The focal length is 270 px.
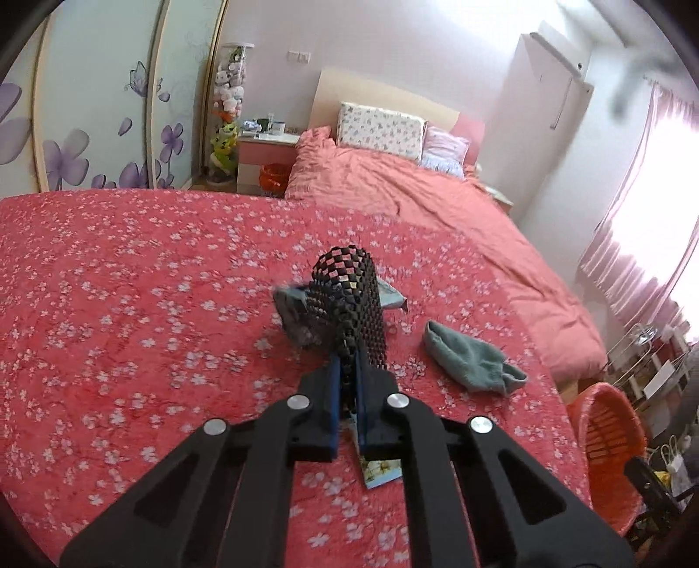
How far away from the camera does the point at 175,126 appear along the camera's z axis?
3.893 feet

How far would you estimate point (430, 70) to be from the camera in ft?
4.992

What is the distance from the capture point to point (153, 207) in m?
0.281

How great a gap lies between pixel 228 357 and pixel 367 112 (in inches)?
74.97

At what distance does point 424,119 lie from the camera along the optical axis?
1741mm

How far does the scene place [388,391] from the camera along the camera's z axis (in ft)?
0.281

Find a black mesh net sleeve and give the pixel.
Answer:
(352, 302)

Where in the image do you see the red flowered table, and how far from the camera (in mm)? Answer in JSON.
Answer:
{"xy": [131, 306], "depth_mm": 174}

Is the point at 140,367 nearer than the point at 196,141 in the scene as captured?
Yes

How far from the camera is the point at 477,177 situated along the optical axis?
6.593 feet

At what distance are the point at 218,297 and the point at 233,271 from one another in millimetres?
36

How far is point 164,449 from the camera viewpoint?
0.364 ft

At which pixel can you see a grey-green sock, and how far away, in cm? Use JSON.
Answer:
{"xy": [470, 361], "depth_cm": 21.1}

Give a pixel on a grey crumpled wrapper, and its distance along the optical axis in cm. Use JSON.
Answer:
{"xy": [291, 313], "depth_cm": 17.9}

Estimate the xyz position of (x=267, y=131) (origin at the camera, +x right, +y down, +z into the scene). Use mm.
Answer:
(-584, -1094, 1628)

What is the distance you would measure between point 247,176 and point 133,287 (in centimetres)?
175.0

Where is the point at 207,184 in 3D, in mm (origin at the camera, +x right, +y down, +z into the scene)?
(-1087, -766, 1745)

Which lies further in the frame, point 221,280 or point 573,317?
point 573,317

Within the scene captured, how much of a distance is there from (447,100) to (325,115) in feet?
3.311

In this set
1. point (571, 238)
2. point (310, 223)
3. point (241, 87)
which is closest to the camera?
point (310, 223)

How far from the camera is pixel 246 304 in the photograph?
215mm
